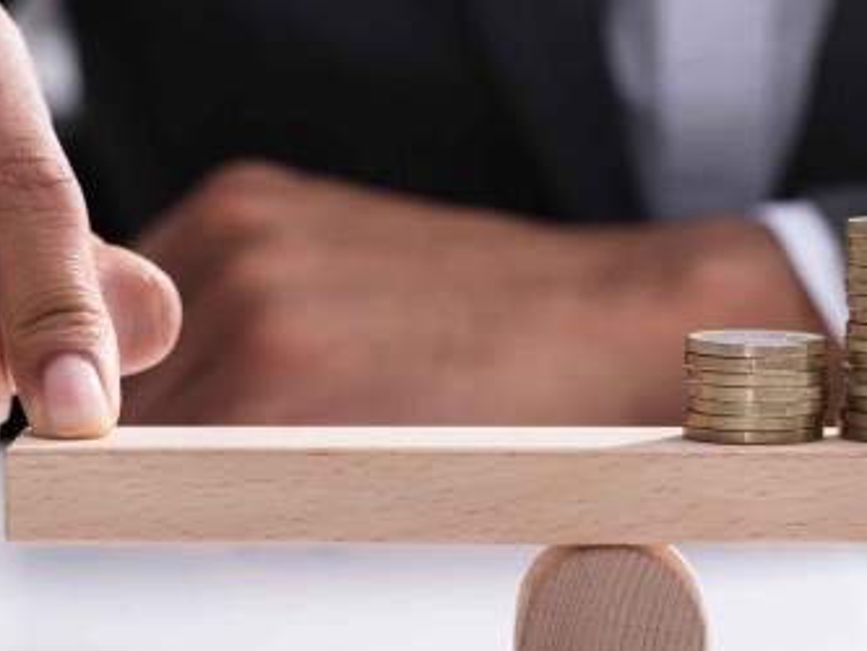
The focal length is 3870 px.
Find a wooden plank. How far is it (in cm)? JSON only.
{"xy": [589, 490], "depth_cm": 62.6}
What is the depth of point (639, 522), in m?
0.627
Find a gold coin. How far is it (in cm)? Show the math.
Pixel: (756, 378)
Edges: (688, 378), (826, 381)
Span in pixels = √((826 - 688)² + (381 - 378)²) = 138 px
Physical span ≈ 2.2 cm
Distance from the camera = focal length · physical span / span in pixels = 3870 · 2.2 / 138 = 61.7 cm
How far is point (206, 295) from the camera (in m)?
0.858
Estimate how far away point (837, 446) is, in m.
0.628
